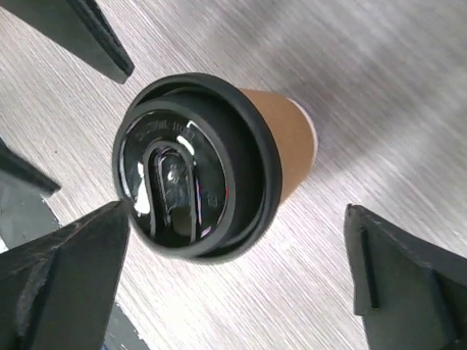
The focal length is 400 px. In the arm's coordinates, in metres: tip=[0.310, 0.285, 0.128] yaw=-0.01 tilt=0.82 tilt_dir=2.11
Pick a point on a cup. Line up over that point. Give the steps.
Cup: pixel (211, 154)
Going straight down, the gripper lands at: (252, 202)
Error right in the image: about -0.015 m
Error up in the image: about 0.020 m
Image right, in the arm's axes = (cos(yaw), sin(yaw)) = (cos(-0.01), sin(-0.01)) = (1.000, -0.010)
Image up, in the arm's axes = (-sin(yaw), cos(yaw)) = (0.010, 1.000)
Move = error right * image right + error up * image up = -0.015 * (1.000, -0.010) + 0.020 * (0.010, 1.000) = (-0.015, 0.020) m
Goal = tip + move = (0.310, 0.285) + (-0.015, 0.020) = (0.295, 0.305) m
Length of the move = sqrt((-0.015)^2 + 0.020^2) = 0.025 m
Already lined up (within 0.02 m)? 0.025 >= 0.02, so no
